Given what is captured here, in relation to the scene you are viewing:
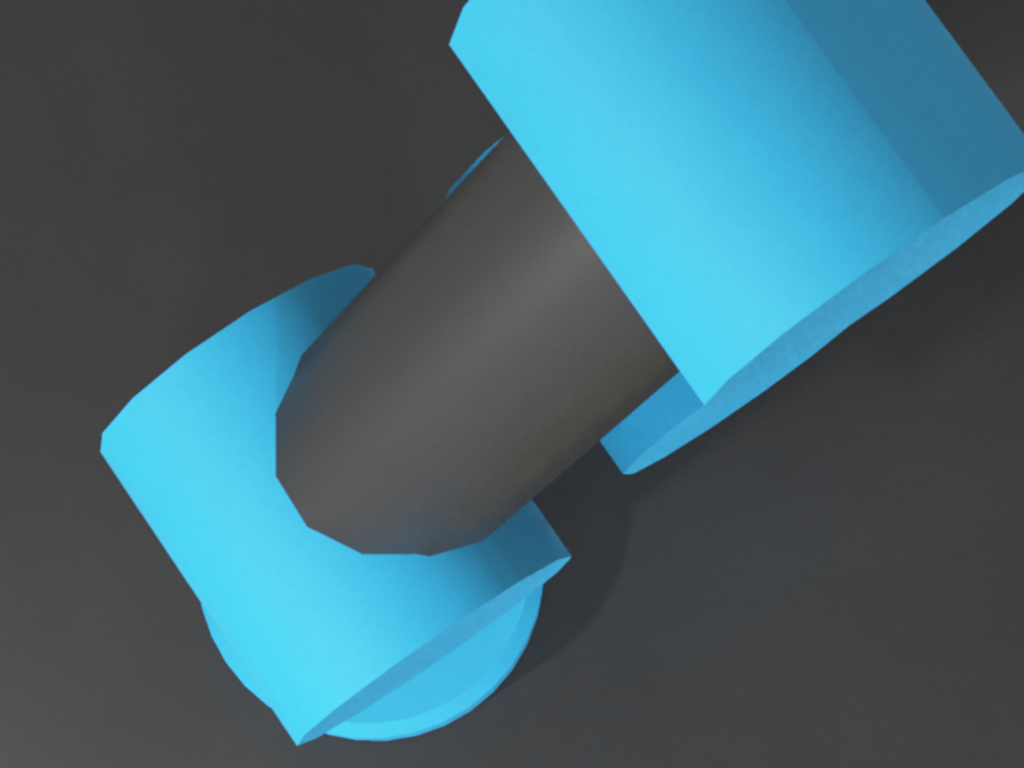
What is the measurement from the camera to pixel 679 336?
468mm

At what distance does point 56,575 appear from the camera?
78.4 cm

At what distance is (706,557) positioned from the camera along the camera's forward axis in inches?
30.90

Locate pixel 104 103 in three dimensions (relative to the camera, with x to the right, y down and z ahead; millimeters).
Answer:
(-123, -85, 807)

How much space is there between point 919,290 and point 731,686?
13.1cm

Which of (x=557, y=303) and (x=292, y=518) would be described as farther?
(x=292, y=518)

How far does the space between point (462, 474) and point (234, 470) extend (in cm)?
6.0

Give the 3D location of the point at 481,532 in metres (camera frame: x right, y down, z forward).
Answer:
(-0.007, 0.032, 0.569)

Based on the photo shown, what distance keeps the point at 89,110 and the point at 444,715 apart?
0.706ft

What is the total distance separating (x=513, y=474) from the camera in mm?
540

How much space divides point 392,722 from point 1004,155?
13.30 inches

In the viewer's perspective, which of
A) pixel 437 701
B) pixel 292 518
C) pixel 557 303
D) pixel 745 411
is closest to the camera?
pixel 557 303

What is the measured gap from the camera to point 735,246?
0.45 meters

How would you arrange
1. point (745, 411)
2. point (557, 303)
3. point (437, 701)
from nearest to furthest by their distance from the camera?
1. point (557, 303)
2. point (437, 701)
3. point (745, 411)

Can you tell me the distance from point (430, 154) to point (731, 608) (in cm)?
16.3

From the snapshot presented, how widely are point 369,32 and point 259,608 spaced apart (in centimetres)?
27.9

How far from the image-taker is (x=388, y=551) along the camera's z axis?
1.863 feet

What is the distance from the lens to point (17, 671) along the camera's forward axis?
780 mm

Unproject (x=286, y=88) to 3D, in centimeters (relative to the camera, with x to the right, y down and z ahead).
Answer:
(-6.8, -8.9, 80.8)

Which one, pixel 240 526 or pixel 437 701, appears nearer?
pixel 240 526

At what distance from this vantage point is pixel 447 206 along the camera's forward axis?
525 mm

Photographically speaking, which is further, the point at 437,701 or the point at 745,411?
the point at 745,411

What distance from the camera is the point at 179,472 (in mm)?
580
